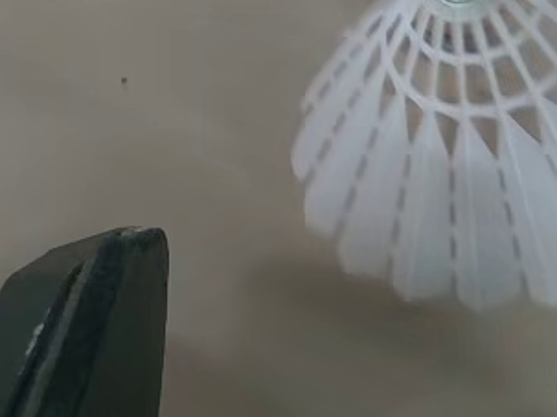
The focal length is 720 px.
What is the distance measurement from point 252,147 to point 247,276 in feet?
0.089

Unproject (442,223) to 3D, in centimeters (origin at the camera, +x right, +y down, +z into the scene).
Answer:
(2.8, 0.2, 12.3)

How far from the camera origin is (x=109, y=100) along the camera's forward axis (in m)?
0.136

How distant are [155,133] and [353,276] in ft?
0.148

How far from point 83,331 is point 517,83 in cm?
9.7

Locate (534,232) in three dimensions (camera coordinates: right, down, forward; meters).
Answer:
(0.044, 0.004, 0.122)

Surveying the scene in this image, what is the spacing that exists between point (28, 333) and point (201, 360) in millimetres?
44

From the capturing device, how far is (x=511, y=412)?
10.5cm

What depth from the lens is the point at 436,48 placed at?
5.34 inches

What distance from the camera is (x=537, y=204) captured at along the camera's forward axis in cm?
12.4

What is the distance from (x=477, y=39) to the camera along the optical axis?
0.137 metres

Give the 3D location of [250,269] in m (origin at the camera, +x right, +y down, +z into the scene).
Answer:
(-0.004, 0.010, 0.119)

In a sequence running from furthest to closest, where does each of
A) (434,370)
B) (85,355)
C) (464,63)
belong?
(464,63), (434,370), (85,355)

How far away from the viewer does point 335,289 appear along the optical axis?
118mm

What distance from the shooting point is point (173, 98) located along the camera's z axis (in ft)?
0.452

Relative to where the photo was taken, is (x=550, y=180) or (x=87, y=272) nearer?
(x=87, y=272)

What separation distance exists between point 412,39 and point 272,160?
3.5 centimetres

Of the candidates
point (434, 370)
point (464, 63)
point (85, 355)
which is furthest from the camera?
point (464, 63)

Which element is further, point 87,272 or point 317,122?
point 317,122

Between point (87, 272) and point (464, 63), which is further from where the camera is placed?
point (464, 63)

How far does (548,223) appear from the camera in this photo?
4.84 inches

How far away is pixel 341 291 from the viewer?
0.117 m
